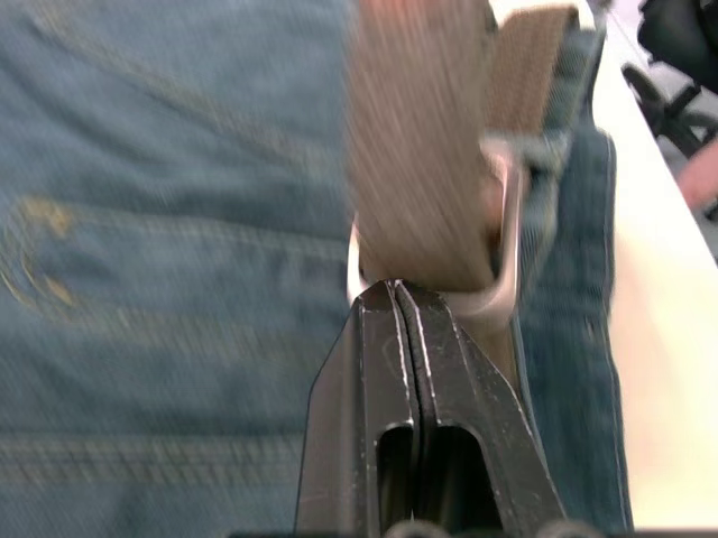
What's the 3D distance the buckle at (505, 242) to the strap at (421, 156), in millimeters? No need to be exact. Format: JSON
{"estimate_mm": 32}

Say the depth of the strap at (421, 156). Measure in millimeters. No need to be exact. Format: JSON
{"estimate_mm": 82}

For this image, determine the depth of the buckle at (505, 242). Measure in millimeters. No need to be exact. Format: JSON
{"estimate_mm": 101}

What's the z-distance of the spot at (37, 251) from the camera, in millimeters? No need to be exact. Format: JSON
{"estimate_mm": 146}

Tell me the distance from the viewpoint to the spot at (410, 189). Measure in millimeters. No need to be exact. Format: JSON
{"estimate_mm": 84}

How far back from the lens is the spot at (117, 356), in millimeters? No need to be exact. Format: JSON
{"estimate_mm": 134}

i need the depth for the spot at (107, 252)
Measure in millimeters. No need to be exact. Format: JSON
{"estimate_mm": 151}

